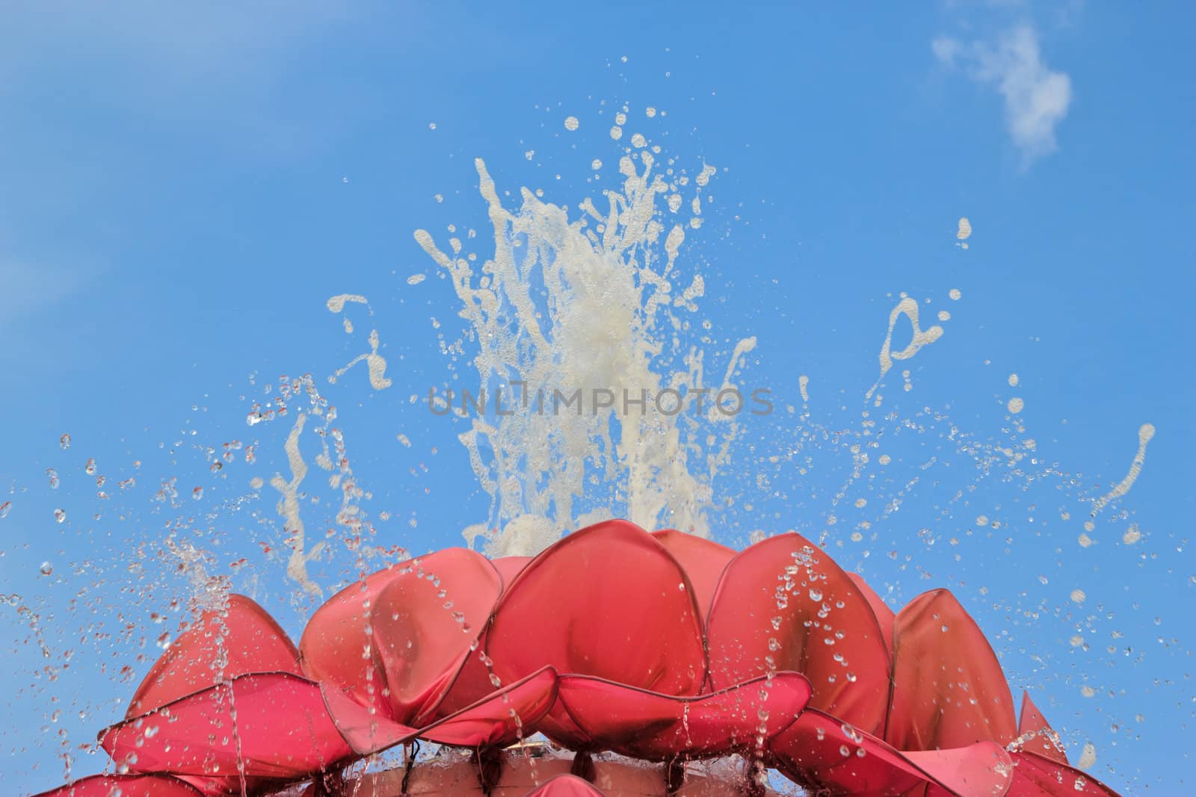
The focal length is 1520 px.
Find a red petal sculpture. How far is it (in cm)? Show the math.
Pixel: (682, 716)
Endpoints: (574, 718), (804, 706)
Span in pixels = sqrt((804 - 574)**2 + (718 - 706)**2) = 230 px
Actual span ~ 45.0 cm
Distance from the camera = focal length * actual span / span in pixels = 1520 * 45.0 / 230 = 297.4 cm
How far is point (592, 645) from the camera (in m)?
3.114
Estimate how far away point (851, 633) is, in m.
3.271
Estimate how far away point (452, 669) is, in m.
3.078
